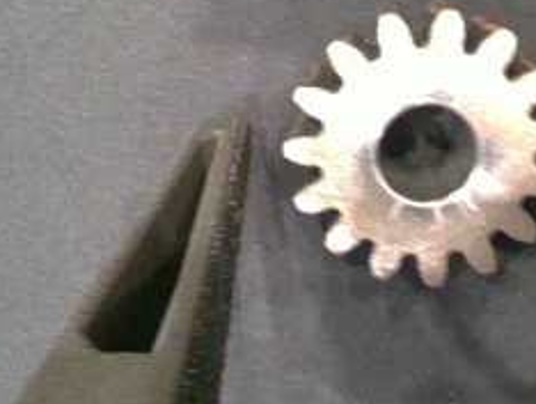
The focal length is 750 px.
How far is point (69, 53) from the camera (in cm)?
13.7
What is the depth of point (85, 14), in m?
0.135
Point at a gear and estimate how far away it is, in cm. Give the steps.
Location: (438, 79)
Edges: (411, 255), (445, 9)
Size in the image = sqrt((445 - 411)**2 + (255 - 9)**2) = 248 px
Real size ~ 4.1 cm
Depth = focal length * real size / size in the image = 750 * 4.1 / 248 = 12.4 cm
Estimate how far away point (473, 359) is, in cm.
15.0
